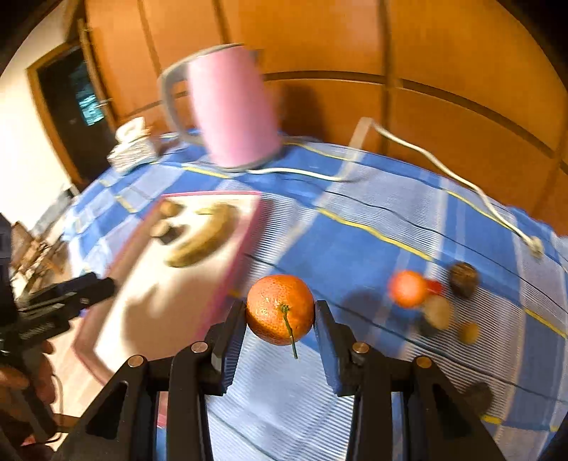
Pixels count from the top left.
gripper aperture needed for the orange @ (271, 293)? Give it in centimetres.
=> 3.5 cm.
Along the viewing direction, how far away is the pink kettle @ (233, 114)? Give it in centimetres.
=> 30.3 cm.
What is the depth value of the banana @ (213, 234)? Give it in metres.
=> 0.257 m.
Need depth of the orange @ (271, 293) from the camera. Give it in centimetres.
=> 11.0 cm.
